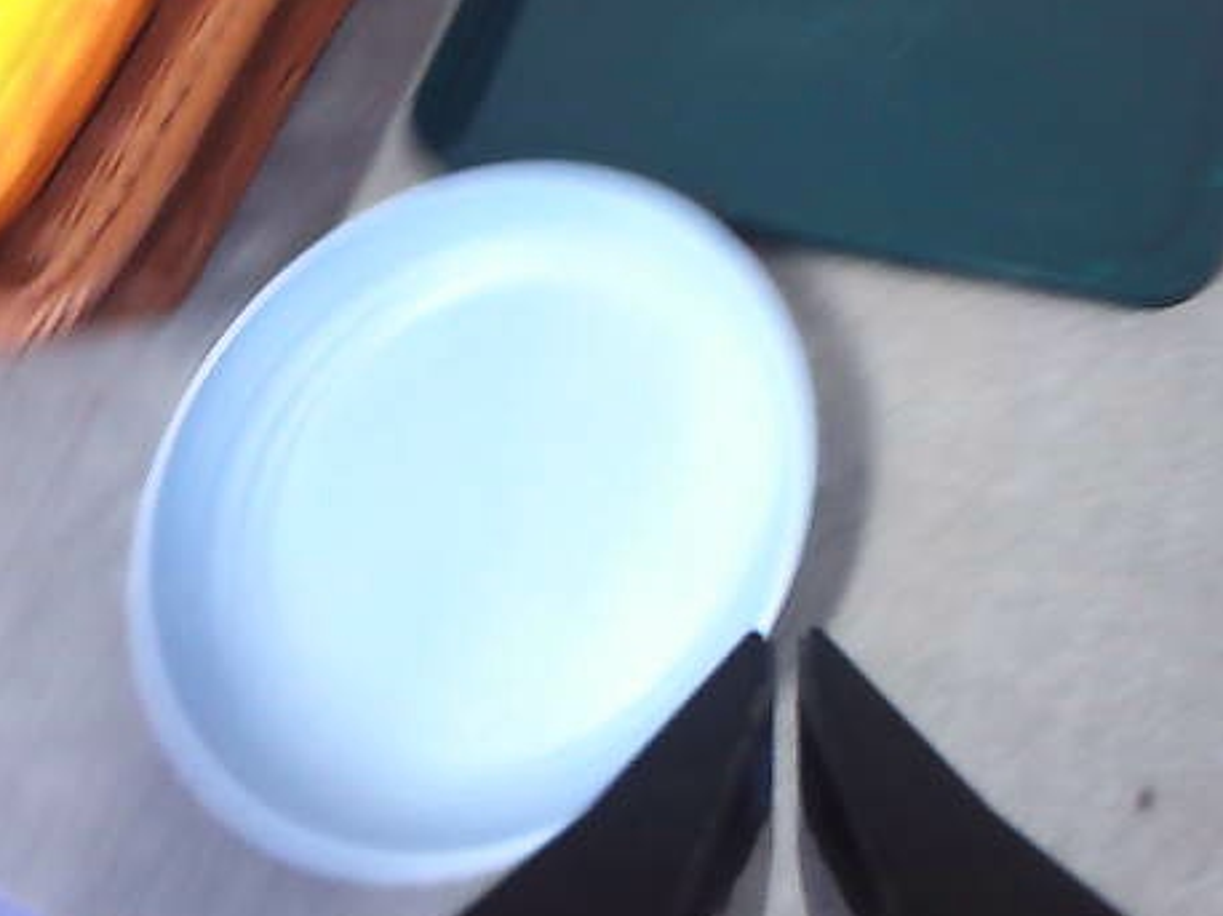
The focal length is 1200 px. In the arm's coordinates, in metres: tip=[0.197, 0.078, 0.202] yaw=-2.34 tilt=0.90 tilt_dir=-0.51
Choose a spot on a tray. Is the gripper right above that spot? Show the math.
Tray: pixel (890, 44)
Spot straight below the gripper: (1025, 864)
Error right in the image ≈ -0.017 m
Error up in the image ≈ 0.234 m
Image right, in the arm's axes = (cos(yaw), sin(yaw)) = (cos(-2.34), sin(-2.34)) = (-0.696, -0.718)
Image up, in the arm's axes = (-sin(yaw), cos(yaw)) = (0.718, -0.696)
Move = error right · image right + error up · image up = -0.017 · (-0.696, -0.718) + 0.234 · (0.718, -0.696) = (0.180, -0.151) m
New position = tip + move = (0.197, 0.078) + (0.180, -0.151) = (0.377, -0.073) m
Distance to move = √(0.180² + (-0.151)²) = 0.235 m
Lined up (within 0.02 m)? 0.235 ≥ 0.02, so no
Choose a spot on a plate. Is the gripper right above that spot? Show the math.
Plate: pixel (479, 511)
Spot straight below the gripper: (1025, 864)
Error right in the image ≈ -0.145 m
Error up in the image ≈ 0.096 m
Image right, in the arm's axes = (cos(yaw), sin(yaw)) = (cos(-2.34), sin(-2.34)) = (-0.696, -0.718)
Image up, in the arm's axes = (-sin(yaw), cos(yaw)) = (0.718, -0.696)
Move = error right · image right + error up · image up = -0.145 · (-0.696, -0.718) + 0.096 · (0.718, -0.696) = (0.170, 0.037) m
New position = tip + move = (0.197, 0.078) + (0.170, 0.037) = (0.367, 0.115) m
Distance to move = √(0.170² + 0.037²) = 0.174 m
Lined up (within 0.02 m)? 0.174 ≥ 0.02, so no
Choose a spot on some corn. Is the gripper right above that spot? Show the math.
Corn: pixel (25, 73)
Spot straight below the gripper: (1025, 864)
Error right in the image ≈ -0.308 m
Error up in the image ≈ 0.253 m
Image right, in the arm's axes = (cos(yaw), sin(yaw)) = (cos(-2.34), sin(-2.34)) = (-0.696, -0.718)
Image up, in the arm's axes = (-sin(yaw), cos(yaw)) = (0.718, -0.696)
Move = error right · image right + error up · image up = -0.308 · (-0.696, -0.718) + 0.253 · (0.718, -0.696) = (0.396, 0.045) m
New position = tip + move = (0.197, 0.078) + (0.396, 0.045) = (0.593, 0.123) m
Distance to move = √(0.396² + 0.045²) = 0.399 m
Lined up (within 0.02 m)? 0.399 ≥ 0.02, so no
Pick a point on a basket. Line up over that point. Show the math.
Basket: pixel (228, 33)
Spot straight below the gripper: (1025, 864)
Error right in the image ≈ -0.206 m
Error up in the image ≈ 0.230 m
Image right, in the arm's axes = (cos(yaw), sin(yaw)) = (cos(-2.34), sin(-2.34)) = (-0.696, -0.718)
Image up, in the arm's axes = (-sin(yaw), cos(yaw)) = (0.718, -0.696)
Move = error right · image right + error up · image up = -0.206 · (-0.696, -0.718) + 0.230 · (0.718, -0.696) = (0.309, -0.012) m
New position = tip + move = (0.197, 0.078) + (0.309, -0.012) = (0.506, 0.066) m
Distance to move = √(0.309² + (-0.012)²) = 0.309 m
Lined up already (within 0.02 m)? 0.309 ≥ 0.02, so no
